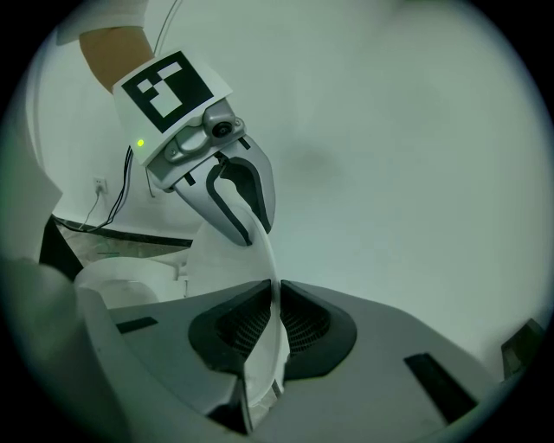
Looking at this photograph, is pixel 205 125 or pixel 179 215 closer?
pixel 205 125

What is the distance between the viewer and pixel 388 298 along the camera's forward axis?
25.0 centimetres

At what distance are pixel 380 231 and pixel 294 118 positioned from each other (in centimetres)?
57.1

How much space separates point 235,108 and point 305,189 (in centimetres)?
44.5

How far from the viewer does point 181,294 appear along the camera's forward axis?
308 millimetres

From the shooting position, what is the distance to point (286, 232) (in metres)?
0.61

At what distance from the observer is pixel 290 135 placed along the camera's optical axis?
563mm

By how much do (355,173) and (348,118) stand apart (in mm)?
247

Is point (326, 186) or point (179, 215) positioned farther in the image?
point (179, 215)

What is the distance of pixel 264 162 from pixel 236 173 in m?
0.04

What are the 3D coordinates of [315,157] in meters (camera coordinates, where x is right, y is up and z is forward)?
(0.163, 0.267, 0.522)

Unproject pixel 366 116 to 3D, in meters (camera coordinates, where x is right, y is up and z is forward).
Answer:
(0.324, 0.375, 0.348)

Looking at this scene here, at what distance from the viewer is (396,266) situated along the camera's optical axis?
25.6 centimetres

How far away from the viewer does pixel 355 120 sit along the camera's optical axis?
0.38 m

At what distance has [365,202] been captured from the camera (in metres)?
0.35

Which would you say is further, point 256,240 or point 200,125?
point 256,240

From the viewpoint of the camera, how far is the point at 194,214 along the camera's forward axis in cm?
69.3
